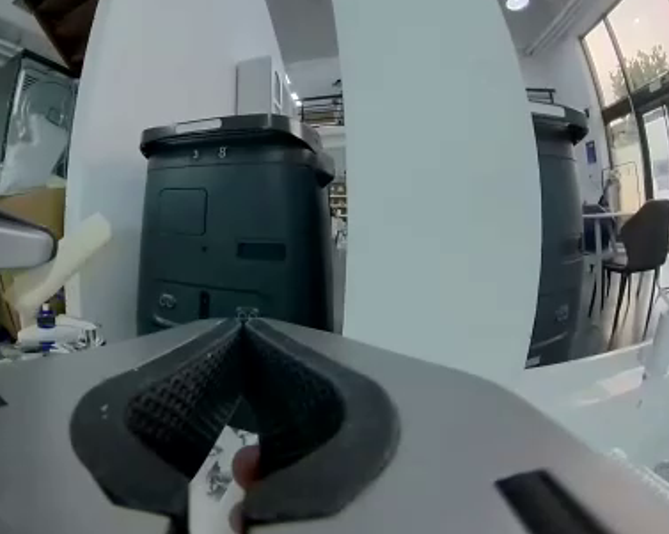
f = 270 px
<question>Less than 60 mm from the camera: is that where the cream bar at (68, 247) is? (yes/no)</question>
<answer>no</answer>
<question>In this picture, how far from the camera is the spot at pixel (389, 236) in mm? A rough figure will do.</question>
<answer>284</answer>
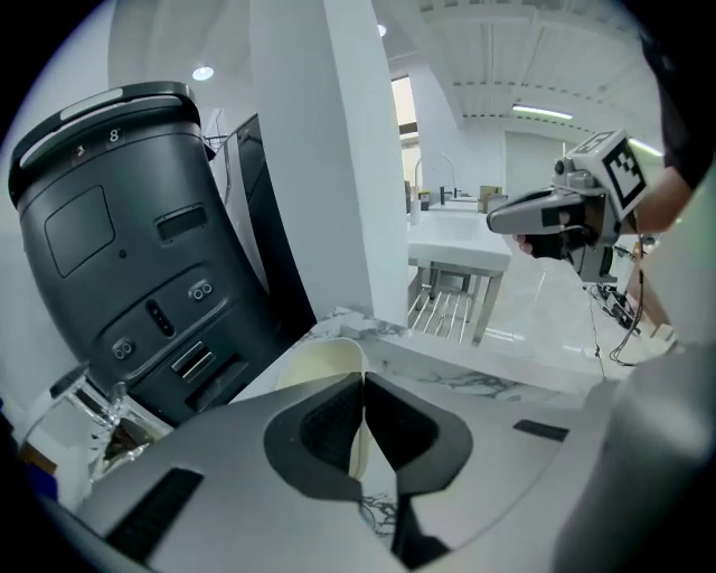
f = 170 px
<question>Less than 800 mm from the camera: is that where the spot at pixel (403, 214) is? (yes/no)</question>
<answer>yes</answer>
<question>In this picture, how far from the camera is the spot at pixel (495, 254) in mm? A rough figure will do.</question>
<answer>359</answer>
